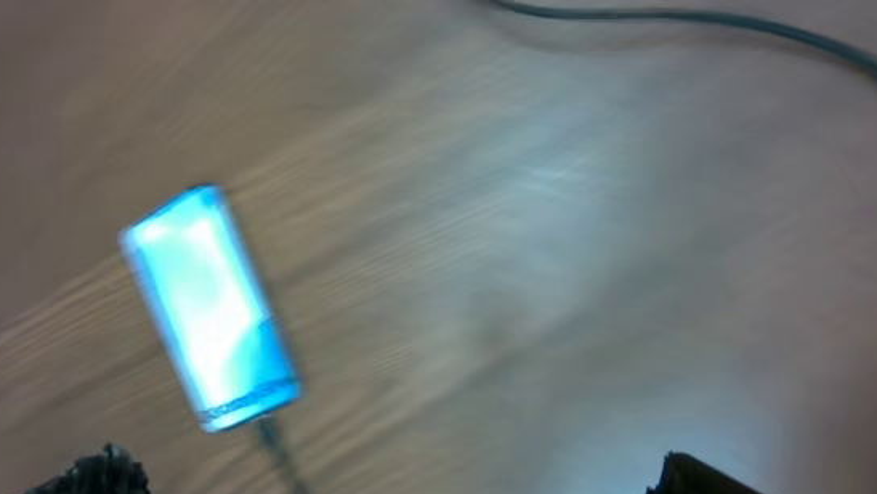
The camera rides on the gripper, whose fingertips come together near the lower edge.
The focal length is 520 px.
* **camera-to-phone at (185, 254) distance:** 0.36 m
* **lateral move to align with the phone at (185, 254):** left 0.16 m
